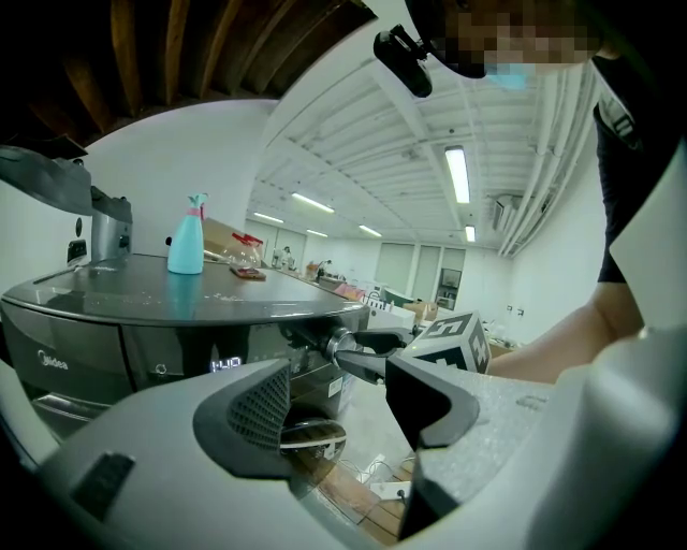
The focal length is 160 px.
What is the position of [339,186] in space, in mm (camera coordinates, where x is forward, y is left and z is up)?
(3391, 29, 2019)

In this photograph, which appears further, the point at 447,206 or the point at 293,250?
the point at 293,250

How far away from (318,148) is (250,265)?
2.377 metres

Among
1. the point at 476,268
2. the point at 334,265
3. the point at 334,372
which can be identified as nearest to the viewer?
the point at 334,372

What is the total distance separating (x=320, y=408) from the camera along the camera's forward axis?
0.256 metres

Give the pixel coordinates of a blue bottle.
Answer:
(188, 237)

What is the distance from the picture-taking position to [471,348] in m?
0.112

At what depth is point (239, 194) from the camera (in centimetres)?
140.5

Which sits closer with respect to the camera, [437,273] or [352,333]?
[352,333]

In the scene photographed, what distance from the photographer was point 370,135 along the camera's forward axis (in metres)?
1.728

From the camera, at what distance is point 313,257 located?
6.230 meters

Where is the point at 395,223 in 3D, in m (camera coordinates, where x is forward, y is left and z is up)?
(4.932, -1.762, 1.656)

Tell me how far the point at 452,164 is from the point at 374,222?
3.845 m

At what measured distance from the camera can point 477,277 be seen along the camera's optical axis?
4.180 m

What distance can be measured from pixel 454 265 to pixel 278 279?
5.740 meters

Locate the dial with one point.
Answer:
[340,347]

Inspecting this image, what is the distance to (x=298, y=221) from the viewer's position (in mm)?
5449

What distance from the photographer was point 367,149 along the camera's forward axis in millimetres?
2045

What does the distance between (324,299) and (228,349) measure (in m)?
0.220
